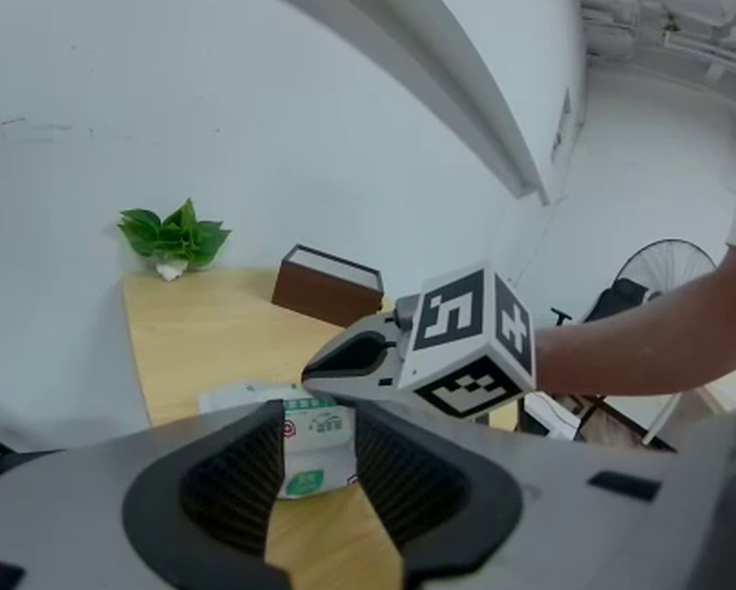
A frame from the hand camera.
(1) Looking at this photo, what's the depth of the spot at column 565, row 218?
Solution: about 238.5 cm
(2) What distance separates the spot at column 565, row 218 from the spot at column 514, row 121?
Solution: about 185.9 cm
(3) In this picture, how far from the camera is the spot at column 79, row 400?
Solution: about 43.2 cm
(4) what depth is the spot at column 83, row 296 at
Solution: about 36.9 cm
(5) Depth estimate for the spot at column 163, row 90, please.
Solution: about 31.4 cm
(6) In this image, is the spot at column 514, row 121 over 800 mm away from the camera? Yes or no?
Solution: yes
